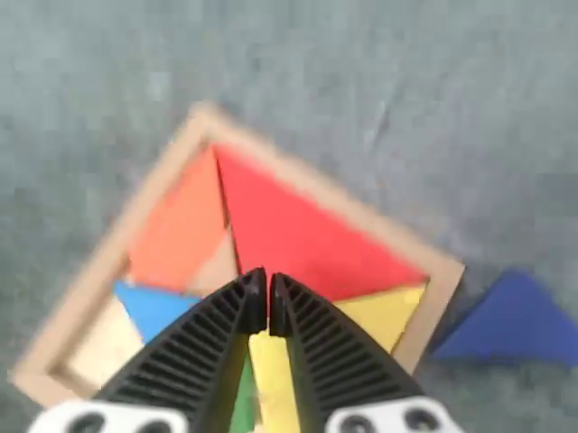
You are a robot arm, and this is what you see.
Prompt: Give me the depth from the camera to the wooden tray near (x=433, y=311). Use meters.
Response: approx. 0.151 meters

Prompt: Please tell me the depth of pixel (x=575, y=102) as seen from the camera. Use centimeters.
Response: approx. 17.7 centimeters

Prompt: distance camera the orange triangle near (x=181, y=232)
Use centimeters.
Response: approx. 15.5 centimeters

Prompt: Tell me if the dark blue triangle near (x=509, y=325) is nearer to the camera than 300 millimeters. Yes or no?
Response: yes

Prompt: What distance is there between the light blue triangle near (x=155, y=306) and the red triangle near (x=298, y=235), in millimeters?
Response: approx. 57 millimeters

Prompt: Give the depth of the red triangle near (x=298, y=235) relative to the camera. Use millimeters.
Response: approx. 155 millimeters

